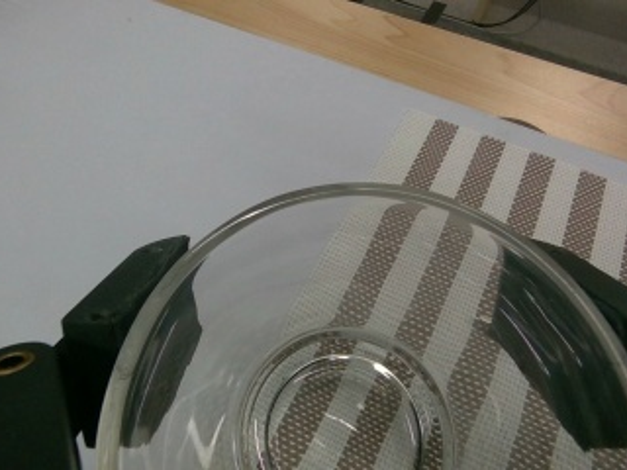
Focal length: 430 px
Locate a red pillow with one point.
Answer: Can't see any red pillow
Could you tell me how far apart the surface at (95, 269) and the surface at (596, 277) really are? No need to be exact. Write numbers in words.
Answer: One hundred sixty-two millimetres
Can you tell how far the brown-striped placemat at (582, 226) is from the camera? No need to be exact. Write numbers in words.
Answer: One hundred seventy-three millimetres
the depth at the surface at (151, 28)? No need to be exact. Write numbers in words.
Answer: Two hundred forty-one millimetres
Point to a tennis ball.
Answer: Not visible
